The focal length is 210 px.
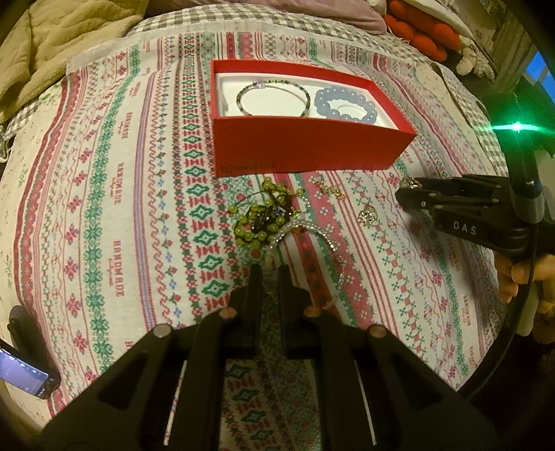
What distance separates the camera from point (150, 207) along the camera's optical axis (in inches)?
5.48

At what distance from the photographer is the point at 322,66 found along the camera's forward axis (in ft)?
0.890

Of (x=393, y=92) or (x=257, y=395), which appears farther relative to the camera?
(x=393, y=92)

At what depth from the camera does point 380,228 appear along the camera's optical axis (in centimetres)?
16.7

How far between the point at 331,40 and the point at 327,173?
1.083ft

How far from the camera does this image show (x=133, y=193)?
141 mm

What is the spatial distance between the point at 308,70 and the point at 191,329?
0.225 meters

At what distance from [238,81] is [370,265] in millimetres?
192

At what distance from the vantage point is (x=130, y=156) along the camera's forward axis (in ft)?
0.499

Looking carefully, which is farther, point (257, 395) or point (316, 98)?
point (316, 98)

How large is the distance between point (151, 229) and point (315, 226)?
12.1 cm

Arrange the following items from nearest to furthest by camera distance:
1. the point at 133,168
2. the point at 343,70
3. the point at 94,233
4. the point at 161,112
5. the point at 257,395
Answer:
the point at 257,395
the point at 94,233
the point at 133,168
the point at 161,112
the point at 343,70

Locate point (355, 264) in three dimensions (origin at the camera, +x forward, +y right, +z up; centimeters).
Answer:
(15.2, 6.7, -3.6)

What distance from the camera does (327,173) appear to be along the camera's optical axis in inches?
7.16

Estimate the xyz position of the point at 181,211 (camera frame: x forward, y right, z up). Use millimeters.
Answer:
(142, -62, 5)

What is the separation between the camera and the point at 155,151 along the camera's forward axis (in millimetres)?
157

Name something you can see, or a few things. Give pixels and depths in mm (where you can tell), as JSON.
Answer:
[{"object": "red box", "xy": [305, 146], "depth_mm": 148}, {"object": "clear bead strand", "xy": [301, 223]}, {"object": "green bead bracelet", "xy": [258, 218]}, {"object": "blue bead bracelet", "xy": [343, 102]}, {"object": "patterned cloth", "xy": [121, 207], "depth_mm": 135}, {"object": "thin beaded bracelet", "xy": [273, 97]}]

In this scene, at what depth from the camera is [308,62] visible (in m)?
0.282
